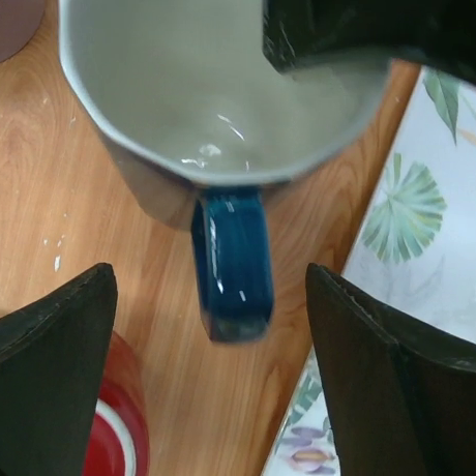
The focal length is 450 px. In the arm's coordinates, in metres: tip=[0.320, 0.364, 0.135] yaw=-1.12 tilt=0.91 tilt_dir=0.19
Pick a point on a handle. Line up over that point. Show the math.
Handle: pixel (232, 268)
Spot straight below the gripper: (196, 278)
Gap right in the picture ≈ -0.004 m
Gap up in the picture ≈ 0.008 m
Picture right, in the arm's axes = (cos(yaw), sin(yaw)) = (cos(-1.12), sin(-1.12)) = (0.436, -0.900)
Picture up, in the arm's axes = (-sin(yaw), cos(yaw)) = (0.900, 0.436)
Move = gap right * picture right + gap up * picture up = -0.004 * (0.436, -0.900) + 0.008 * (0.900, 0.436) = (0.005, 0.007) m
Target = tip + move = (0.320, 0.364) + (0.005, 0.007) = (0.325, 0.371) m
Distance to move = sqrt(0.005^2 + 0.007^2) = 0.009 m
Lined up already (within 0.02 m)? 0.009 < 0.02, so yes
